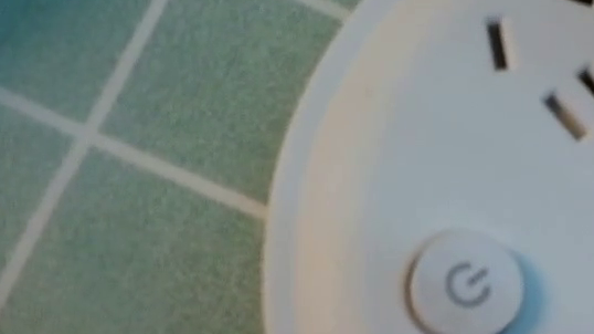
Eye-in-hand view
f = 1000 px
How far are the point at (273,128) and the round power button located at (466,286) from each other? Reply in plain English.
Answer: Just about 5.3 centimetres.
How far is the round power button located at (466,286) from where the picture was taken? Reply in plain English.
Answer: Its depth is about 12.8 centimetres.
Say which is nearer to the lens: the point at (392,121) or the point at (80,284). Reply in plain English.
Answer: The point at (392,121) is nearer.
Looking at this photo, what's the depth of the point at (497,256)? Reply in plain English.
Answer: The camera is 12.9 centimetres from the point at (497,256).
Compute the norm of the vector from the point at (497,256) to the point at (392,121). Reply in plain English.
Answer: Close to 2.4 centimetres.
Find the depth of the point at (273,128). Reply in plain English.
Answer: I'd say 16.9 centimetres.
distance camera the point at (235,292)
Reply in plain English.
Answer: About 16.1 centimetres.
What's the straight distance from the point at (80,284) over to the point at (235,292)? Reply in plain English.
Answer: ~2.5 centimetres
